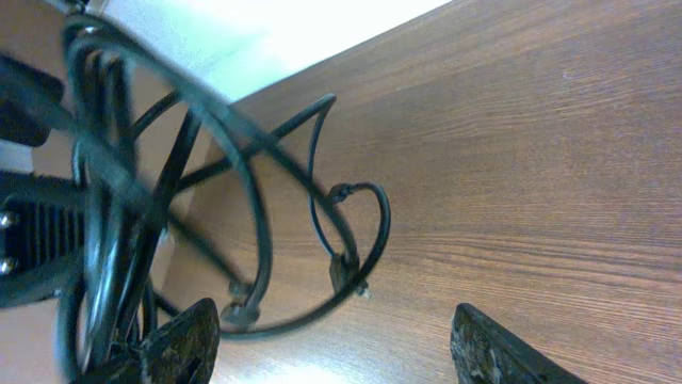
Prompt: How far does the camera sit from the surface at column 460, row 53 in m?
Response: 0.495 m

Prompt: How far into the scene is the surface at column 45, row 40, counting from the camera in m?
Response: 0.761 m

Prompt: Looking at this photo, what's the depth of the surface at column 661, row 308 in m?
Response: 0.267 m

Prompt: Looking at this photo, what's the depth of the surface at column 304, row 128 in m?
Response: 0.708 m

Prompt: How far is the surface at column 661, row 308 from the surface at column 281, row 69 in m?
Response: 0.775 m

